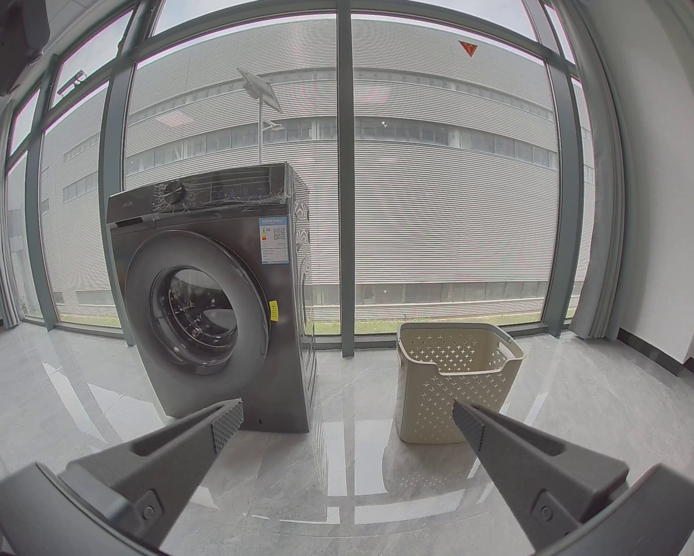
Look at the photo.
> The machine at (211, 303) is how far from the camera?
approx. 58.8 cm
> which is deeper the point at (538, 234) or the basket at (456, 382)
the point at (538, 234)
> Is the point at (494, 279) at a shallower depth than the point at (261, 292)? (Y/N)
N
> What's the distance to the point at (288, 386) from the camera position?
approx. 60.8 cm
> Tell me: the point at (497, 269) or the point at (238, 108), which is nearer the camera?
the point at (238, 108)
